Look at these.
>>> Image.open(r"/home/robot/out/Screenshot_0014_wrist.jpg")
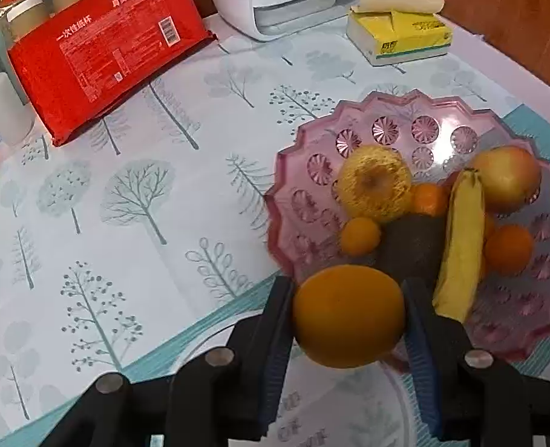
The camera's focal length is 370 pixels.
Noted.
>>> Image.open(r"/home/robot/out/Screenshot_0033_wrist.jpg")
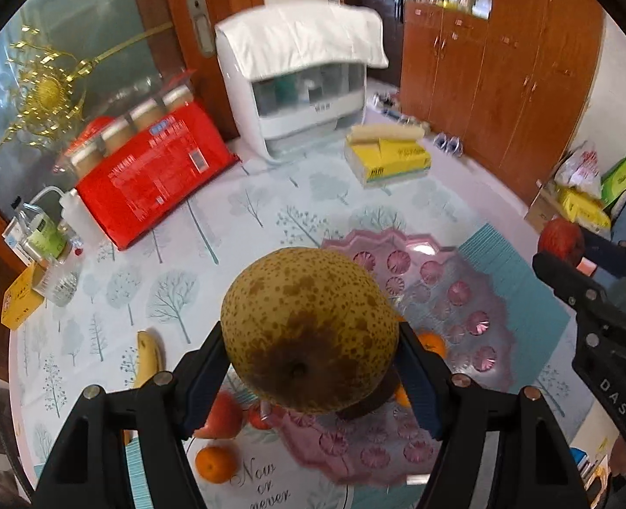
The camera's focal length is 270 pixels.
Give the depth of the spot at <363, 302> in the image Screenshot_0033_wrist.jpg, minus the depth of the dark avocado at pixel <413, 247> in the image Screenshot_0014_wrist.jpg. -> -18.4 centimeters
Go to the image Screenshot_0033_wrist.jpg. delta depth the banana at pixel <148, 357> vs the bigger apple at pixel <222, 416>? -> roughly 6.0 centimeters
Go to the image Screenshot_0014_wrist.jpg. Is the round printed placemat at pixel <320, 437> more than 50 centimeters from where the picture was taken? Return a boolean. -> false
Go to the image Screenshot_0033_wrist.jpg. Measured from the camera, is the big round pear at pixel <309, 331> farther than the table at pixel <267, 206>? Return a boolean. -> false
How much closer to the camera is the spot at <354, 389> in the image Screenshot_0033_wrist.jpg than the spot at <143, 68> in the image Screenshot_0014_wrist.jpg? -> 39.1 centimeters
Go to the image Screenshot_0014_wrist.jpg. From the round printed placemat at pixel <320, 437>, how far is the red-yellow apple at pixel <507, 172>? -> roughly 26.3 centimeters
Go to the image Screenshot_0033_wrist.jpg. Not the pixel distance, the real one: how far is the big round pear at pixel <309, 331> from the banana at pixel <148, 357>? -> roughly 30.7 centimeters
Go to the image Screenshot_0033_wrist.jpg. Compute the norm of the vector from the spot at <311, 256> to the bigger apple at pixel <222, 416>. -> roughly 21.7 centimeters
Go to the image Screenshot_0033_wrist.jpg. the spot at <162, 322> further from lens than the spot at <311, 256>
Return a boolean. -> true
